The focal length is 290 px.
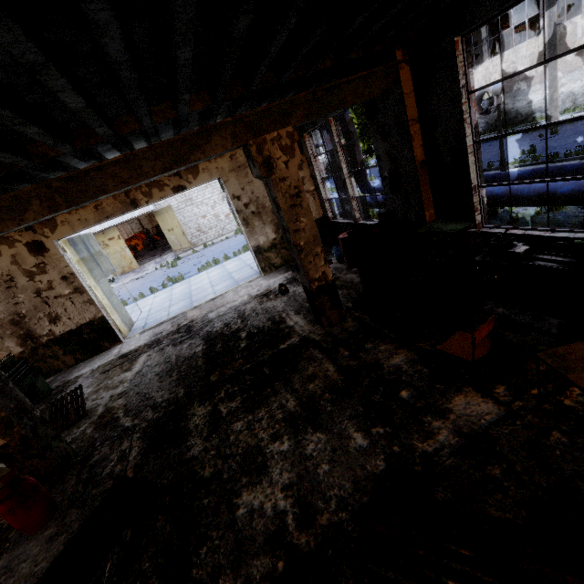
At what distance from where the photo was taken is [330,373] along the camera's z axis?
5.06m

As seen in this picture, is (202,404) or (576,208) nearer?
(202,404)

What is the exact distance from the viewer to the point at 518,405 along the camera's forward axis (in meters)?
3.41

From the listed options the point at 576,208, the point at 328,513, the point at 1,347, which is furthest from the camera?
the point at 1,347

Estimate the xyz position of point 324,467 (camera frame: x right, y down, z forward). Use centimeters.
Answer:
(40, 216, 358)

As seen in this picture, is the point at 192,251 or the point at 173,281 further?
the point at 192,251

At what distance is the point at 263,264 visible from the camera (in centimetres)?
1138

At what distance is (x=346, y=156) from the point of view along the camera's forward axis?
8.91m

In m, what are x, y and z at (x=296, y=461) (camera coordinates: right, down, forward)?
(0.05, 2.20, 3.80)

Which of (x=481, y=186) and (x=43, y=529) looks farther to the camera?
(x=481, y=186)

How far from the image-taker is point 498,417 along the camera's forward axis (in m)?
3.38

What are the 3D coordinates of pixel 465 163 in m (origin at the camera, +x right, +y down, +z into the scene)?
(3.15, -2.32, 5.29)

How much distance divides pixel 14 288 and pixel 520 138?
88.3 feet

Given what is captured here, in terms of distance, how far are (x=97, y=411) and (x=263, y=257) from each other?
701 centimetres

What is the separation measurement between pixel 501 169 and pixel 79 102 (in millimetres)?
11231

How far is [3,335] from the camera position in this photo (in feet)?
29.9

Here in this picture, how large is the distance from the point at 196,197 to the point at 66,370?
812 inches

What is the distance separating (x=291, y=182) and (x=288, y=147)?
58 cm

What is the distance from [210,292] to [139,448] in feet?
26.1

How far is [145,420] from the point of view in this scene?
5773 millimetres

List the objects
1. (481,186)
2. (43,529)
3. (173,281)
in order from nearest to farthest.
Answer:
1. (43,529)
2. (481,186)
3. (173,281)

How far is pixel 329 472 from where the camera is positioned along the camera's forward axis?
3.51 m

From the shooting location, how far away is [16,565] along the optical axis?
3895 mm
